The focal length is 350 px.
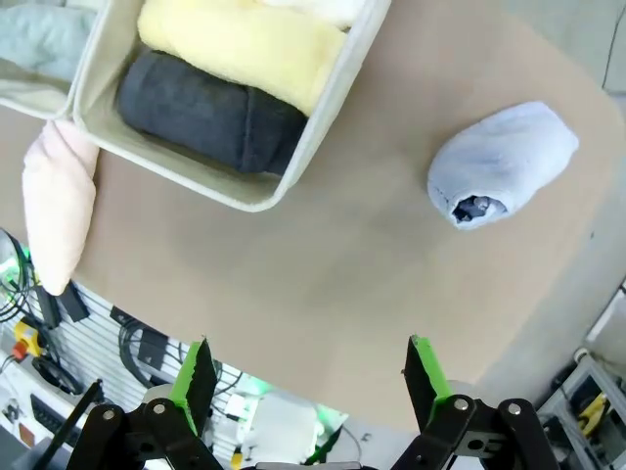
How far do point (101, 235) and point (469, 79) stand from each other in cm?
52.3

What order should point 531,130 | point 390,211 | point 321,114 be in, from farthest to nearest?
point 390,211 → point 531,130 → point 321,114

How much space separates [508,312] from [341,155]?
1.039 feet

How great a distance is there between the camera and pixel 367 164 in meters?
0.387

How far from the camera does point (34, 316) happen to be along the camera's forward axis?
69.1 centimetres

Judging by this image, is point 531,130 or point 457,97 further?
point 457,97

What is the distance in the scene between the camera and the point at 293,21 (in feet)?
0.881

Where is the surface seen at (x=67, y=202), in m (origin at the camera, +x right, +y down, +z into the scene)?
(-0.309, -0.052, 0.370)

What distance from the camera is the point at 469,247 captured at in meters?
0.410

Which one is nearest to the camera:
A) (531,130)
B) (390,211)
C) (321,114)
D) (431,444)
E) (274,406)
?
(431,444)

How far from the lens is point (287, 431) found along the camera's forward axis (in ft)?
2.009

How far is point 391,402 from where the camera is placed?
0.509 meters

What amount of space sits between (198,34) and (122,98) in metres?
0.103

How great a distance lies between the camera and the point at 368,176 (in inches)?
15.42

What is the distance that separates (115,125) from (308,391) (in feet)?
1.462

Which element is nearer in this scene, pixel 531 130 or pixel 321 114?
pixel 321 114

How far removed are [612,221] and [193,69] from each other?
1791 millimetres

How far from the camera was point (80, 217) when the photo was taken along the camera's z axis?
39.6 centimetres

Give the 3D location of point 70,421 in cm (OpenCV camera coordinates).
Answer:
(-49.3, 36.3, 53.4)

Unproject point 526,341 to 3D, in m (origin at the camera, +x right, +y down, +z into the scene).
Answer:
(1.055, 0.483, 1.481)

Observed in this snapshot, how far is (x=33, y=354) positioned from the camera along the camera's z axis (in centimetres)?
70.1

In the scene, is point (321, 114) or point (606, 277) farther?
point (606, 277)

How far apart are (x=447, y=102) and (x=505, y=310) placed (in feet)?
0.954
